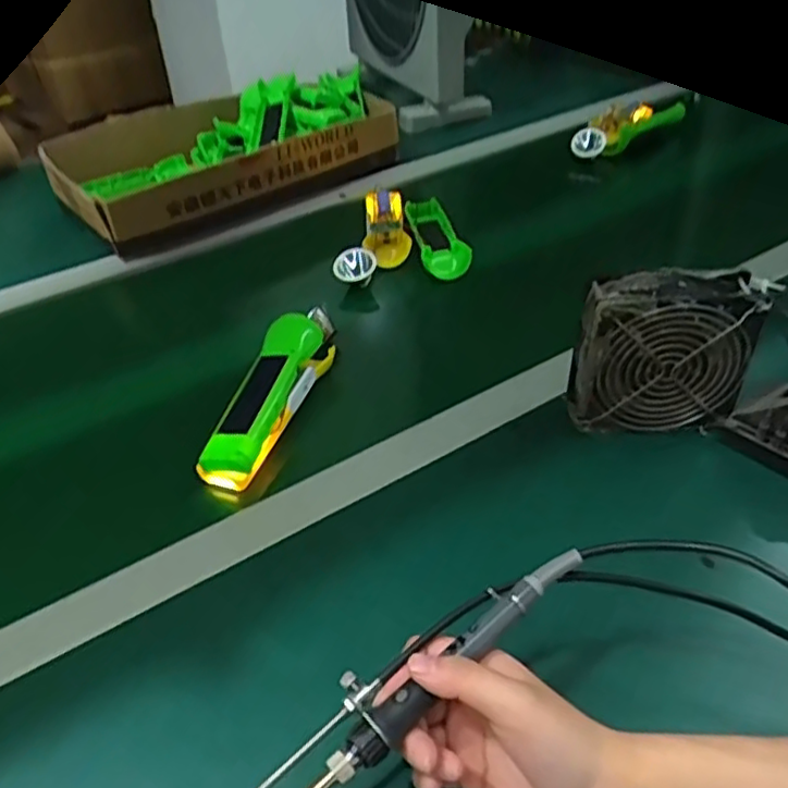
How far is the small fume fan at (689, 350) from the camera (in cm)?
54.0
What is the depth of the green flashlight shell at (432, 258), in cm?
82.5
